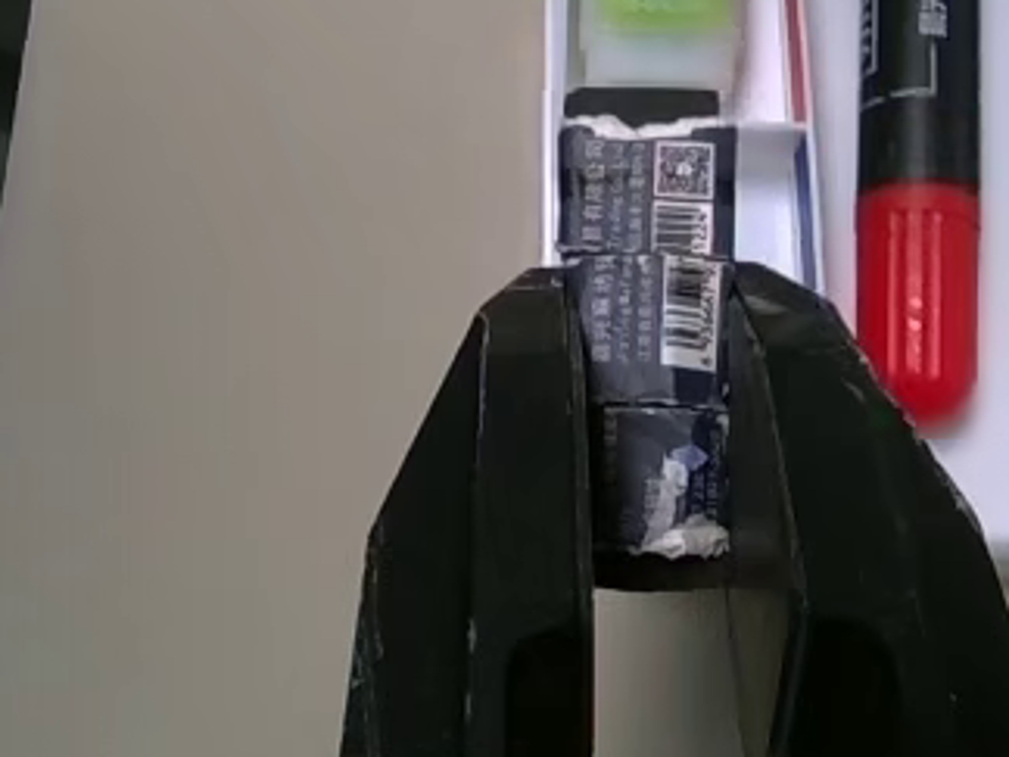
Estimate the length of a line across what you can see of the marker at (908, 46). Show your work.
Actual size ~ 1.6 cm
Endpoints: (861, 46), (976, 46)
Size in the image = 976 - 861 = 115 px
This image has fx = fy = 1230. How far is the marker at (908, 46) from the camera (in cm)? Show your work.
Distance = focal length * actual size / size in the image = 1230 * 1.6 / 115 = 17.1 cm
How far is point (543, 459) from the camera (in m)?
0.093
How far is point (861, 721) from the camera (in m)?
0.080
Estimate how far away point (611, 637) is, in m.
0.168
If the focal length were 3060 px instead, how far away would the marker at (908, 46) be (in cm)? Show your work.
Distance = focal length * actual size / size in the image = 3060 * 1.6 / 115 = 42.6 cm
